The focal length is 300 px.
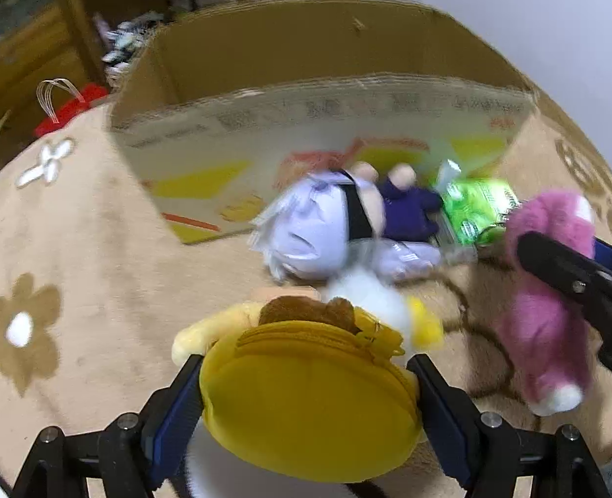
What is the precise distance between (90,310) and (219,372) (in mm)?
156

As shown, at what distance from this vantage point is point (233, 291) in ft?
0.609

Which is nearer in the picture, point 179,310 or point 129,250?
point 179,310

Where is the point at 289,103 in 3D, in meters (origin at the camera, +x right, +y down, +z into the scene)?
(-0.007, -0.062, 0.119)

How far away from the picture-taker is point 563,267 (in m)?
0.087

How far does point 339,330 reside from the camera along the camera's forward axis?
86 millimetres

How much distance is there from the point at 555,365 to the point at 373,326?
3.17 inches

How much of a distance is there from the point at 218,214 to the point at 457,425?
165 mm

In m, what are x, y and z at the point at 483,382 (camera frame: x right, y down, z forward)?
(0.116, 0.083, 0.158)

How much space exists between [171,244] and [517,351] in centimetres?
21.9

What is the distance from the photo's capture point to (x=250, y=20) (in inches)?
7.29

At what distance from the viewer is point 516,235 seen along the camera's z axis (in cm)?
12.1

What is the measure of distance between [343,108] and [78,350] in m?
0.224

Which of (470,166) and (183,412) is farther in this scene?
(470,166)

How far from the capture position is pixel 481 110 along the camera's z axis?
135 millimetres

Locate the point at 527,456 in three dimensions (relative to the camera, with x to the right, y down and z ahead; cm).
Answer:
(5.9, 5.2, 4.9)

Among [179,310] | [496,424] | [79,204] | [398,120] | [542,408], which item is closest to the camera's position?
[496,424]

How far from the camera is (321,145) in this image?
0.485 ft

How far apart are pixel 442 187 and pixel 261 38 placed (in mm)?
182

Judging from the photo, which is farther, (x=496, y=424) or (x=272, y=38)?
(x=272, y=38)

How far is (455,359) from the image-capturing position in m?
0.166

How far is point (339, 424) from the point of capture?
0.276 ft

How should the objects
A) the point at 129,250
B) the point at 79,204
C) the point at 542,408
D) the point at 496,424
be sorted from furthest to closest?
the point at 79,204
the point at 129,250
the point at 542,408
the point at 496,424
